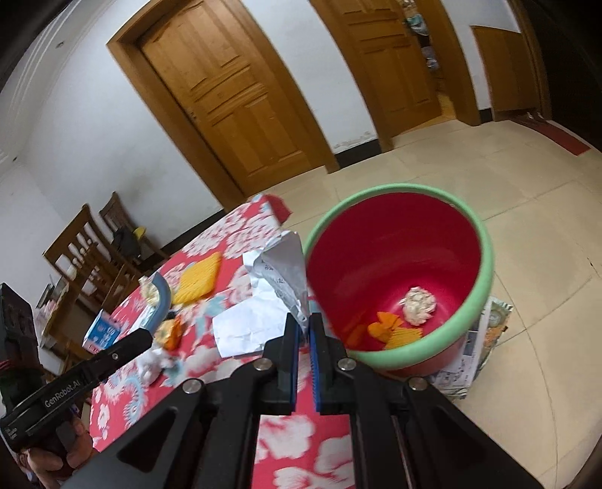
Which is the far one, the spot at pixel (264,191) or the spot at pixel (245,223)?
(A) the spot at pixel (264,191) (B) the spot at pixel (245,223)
(A)
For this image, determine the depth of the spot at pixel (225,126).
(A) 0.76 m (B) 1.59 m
(B)
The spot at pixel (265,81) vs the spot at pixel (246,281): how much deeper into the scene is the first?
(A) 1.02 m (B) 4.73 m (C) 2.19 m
(A)
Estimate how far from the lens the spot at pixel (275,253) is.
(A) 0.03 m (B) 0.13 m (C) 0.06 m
(B)
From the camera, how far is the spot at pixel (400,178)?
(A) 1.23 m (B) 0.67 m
(A)
